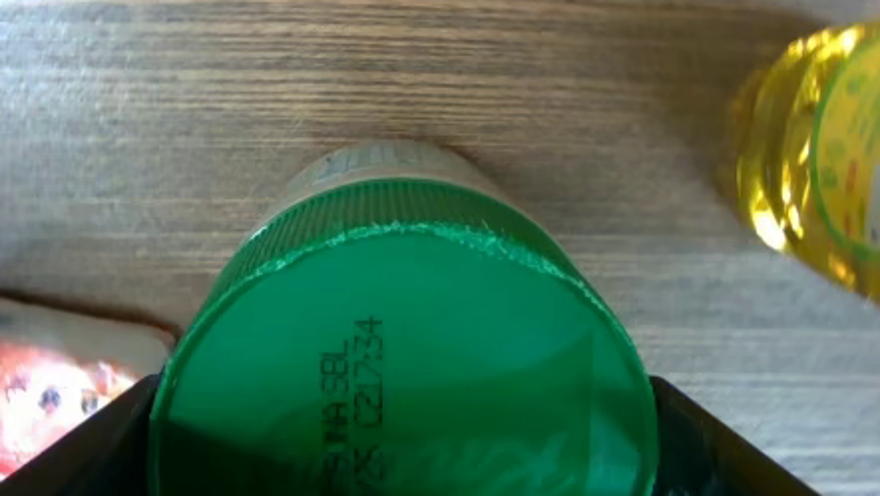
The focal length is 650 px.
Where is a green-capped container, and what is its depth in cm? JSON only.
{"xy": [407, 383], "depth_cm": 7.7}
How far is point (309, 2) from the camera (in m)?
0.15
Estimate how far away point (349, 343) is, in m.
0.08
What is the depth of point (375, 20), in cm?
15.5
